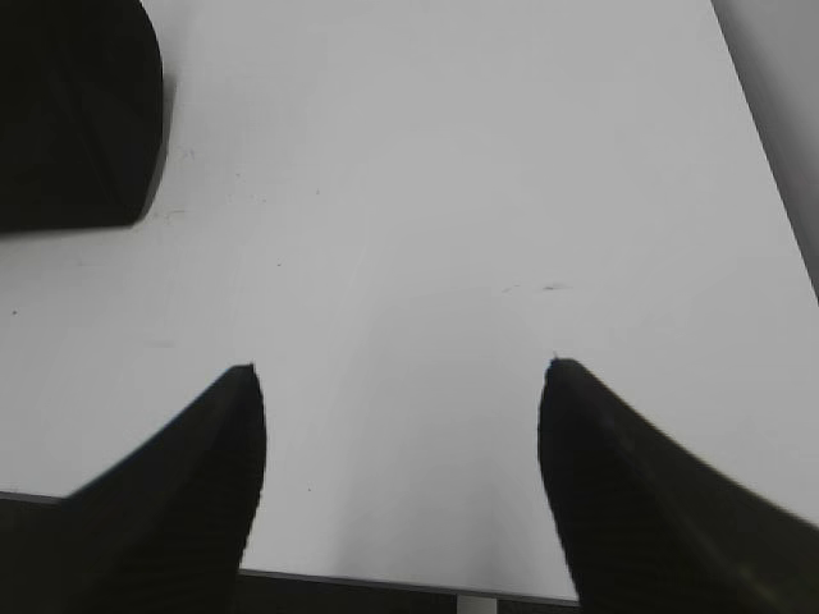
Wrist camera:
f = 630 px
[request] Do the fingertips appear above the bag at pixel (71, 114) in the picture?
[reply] No
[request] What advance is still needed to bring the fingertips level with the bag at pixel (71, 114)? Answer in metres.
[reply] Approx. 0.238 m
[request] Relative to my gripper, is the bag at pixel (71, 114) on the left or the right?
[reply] Left
